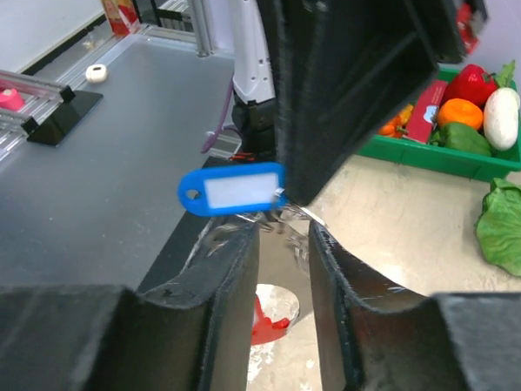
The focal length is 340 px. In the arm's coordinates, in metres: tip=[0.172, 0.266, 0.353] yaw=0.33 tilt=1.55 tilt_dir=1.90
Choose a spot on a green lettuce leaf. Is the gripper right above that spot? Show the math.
Green lettuce leaf: pixel (517, 223)
Where the gripper would land: (288, 376)
Error right in the picture ≈ 0.311 m
Error up in the picture ≈ 0.167 m
Picture right, in the arm's axes = (cos(yaw), sin(yaw)) = (cos(0.33), sin(0.33)) = (0.946, 0.324)
Picture up, in the arm's axes = (-sin(yaw), cos(yaw)) = (-0.324, 0.946)
Move = error right * picture right + error up * picture up = 0.311 * (0.946, 0.324) + 0.167 * (-0.324, 0.946) = (0.240, 0.259) m
Goal = tip + move = (0.172, 0.266) + (0.240, 0.259) = (0.412, 0.525) m
Length of the move = sqrt(0.240^2 + 0.259^2) = 0.353 m
Lined up (within 0.02 m)? 0.353 >= 0.02, so no
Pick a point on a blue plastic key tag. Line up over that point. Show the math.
Blue plastic key tag: pixel (238, 188)
Where the gripper would land: (288, 376)
Error right in the picture ≈ -0.017 m
Error up in the picture ≈ 0.008 m
Picture right, in the arm's axes = (cos(yaw), sin(yaw)) = (cos(0.33), sin(0.33)) = (0.946, 0.324)
Picture up, in the arm's axes = (-sin(yaw), cos(yaw)) = (-0.324, 0.946)
Move = error right * picture right + error up * picture up = -0.017 * (0.946, 0.324) + 0.008 * (-0.324, 0.946) = (-0.019, 0.002) m
Goal = tip + move = (0.172, 0.266) + (-0.019, 0.002) = (0.153, 0.268) m
Length of the move = sqrt((-0.019)^2 + 0.002^2) = 0.019 m
Lined up before moving (within 0.02 m)? 0.019 < 0.02, so yes
